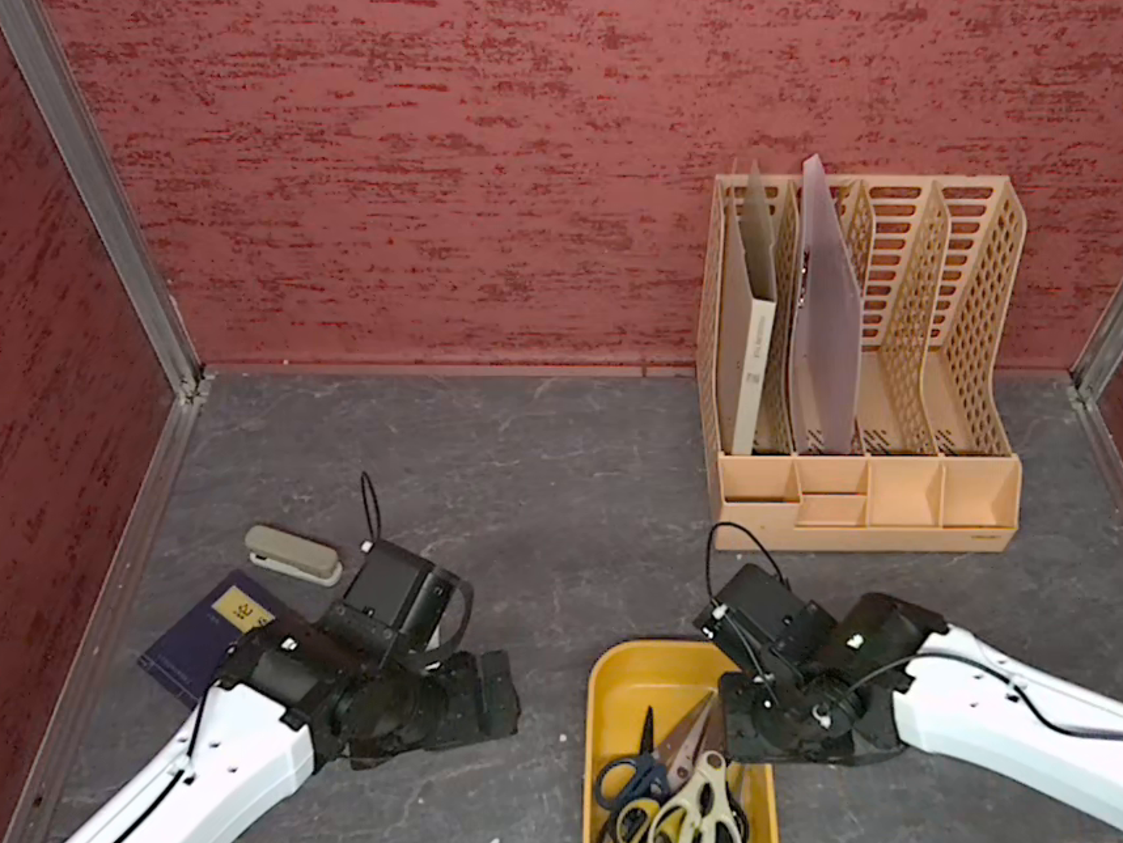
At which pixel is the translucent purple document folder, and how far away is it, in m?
(827, 401), 1.191 m
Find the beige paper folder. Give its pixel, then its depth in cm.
(749, 291), 87.7 cm
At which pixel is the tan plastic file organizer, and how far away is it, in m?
(865, 340), 1.237 m
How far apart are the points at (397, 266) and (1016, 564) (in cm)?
79.6
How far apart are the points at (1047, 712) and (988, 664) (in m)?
0.043
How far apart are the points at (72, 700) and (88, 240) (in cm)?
50.0
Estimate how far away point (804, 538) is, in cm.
103.6
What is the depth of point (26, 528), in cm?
93.6
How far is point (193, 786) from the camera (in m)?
0.486
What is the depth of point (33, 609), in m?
0.950
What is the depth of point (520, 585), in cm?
103.4
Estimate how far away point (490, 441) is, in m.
1.167
